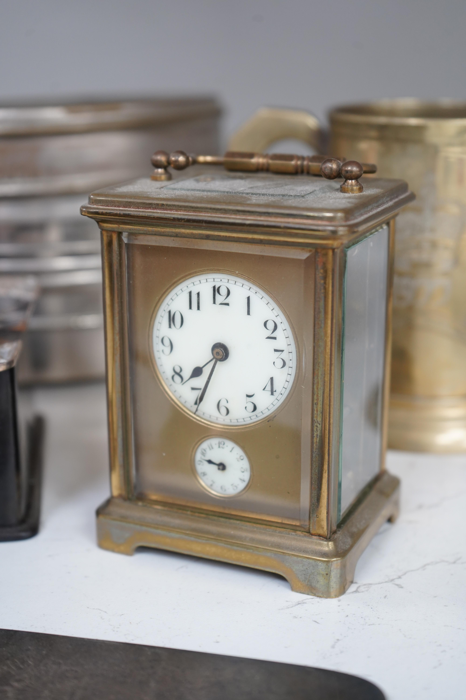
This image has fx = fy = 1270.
**Question:** Tell me the distance between the camera and the brass carriage clock. [mm]
**Answer:** Roughly 400 mm

**Question:** Distance of the bevelled glass side panel seen at 364,364 from camera < 200 mm?
**Answer:** No

**Question:** How far is the white enamel clock dial seen at 224,350 from me, looking through this camera (mm)?
**Answer:** Roughly 402 mm

**Question:** So how far away from us is the clock top plate in this picture (mm)?
**Answer:** Roughly 384 mm

